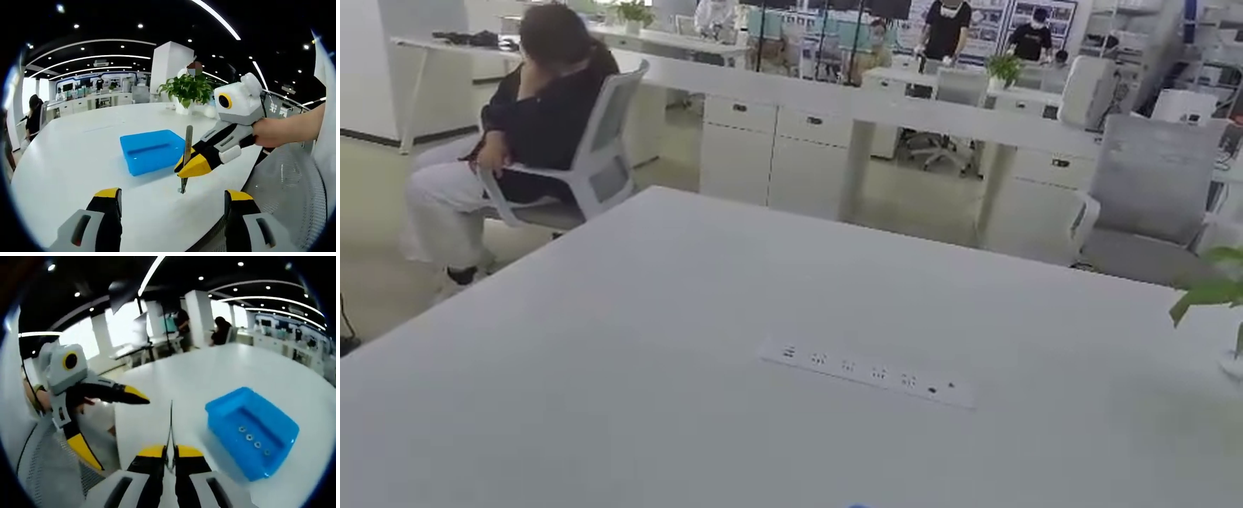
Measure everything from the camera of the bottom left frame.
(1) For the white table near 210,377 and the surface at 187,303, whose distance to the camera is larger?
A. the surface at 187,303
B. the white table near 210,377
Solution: A
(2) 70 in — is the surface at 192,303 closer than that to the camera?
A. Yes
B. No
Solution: B
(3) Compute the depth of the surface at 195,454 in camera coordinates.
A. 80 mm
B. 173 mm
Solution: A
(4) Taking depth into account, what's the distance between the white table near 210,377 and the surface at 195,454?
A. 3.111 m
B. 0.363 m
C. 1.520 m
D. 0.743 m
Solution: B
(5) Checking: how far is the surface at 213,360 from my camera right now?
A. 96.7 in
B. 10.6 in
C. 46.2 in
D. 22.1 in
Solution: D
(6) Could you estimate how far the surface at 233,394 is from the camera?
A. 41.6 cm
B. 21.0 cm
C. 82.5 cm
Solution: B
